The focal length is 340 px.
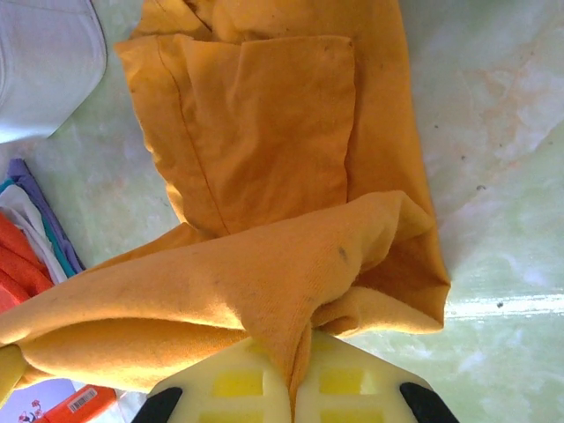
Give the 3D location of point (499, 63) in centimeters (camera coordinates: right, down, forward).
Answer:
(10.7, -7.4, 16.9)

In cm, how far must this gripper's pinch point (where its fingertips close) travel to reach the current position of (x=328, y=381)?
2.3

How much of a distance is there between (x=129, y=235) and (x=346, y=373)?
37.7 centimetres

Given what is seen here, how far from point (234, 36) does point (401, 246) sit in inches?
6.79

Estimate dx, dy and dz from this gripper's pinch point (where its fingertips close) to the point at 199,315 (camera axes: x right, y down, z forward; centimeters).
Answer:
(-2.7, -0.6, 0.8)

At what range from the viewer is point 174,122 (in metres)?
0.280

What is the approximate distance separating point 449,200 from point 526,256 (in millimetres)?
50

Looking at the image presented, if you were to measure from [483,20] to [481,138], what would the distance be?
2.26 inches

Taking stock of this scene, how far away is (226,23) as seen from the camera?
8.92 inches

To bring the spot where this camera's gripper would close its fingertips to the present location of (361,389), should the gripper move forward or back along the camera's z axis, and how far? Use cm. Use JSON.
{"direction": "back", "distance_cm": 2.3}

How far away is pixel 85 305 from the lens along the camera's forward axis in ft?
0.455

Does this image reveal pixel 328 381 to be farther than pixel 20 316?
No

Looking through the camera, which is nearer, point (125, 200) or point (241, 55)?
point (241, 55)

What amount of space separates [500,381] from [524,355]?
2.5 cm

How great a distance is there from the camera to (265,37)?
0.699ft

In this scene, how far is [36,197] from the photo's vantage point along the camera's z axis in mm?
473

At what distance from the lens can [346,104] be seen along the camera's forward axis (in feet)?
0.677

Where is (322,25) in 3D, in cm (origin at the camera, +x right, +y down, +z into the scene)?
(2.2, -10.8, 19.7)

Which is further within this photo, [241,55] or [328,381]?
[241,55]

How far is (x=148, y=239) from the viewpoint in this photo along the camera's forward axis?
375 mm

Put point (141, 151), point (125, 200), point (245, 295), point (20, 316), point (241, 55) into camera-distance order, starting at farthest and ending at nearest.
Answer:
point (125, 200) → point (141, 151) → point (241, 55) → point (20, 316) → point (245, 295)

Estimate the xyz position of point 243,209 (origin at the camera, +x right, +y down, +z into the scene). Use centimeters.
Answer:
(-3.2, -0.2, 26.8)

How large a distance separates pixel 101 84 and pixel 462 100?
1.074ft

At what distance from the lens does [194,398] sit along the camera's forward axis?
0.197 ft

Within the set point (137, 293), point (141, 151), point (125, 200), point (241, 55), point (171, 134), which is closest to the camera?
point (137, 293)

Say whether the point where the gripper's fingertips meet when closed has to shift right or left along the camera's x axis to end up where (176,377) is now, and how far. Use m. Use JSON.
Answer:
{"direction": "left", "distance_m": 0.023}

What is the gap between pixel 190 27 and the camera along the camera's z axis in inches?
9.94
